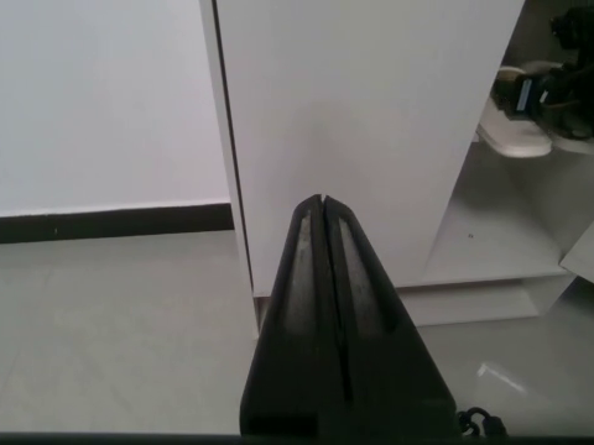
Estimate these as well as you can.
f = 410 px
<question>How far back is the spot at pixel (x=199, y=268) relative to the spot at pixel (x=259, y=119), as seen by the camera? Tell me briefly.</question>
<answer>Around 14.7 inches, I think.</answer>
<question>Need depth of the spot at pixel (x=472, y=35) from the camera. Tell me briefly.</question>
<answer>12.3 inches, roughly.</answer>
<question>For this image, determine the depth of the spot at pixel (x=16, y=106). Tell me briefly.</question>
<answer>About 22.9 inches.</answer>
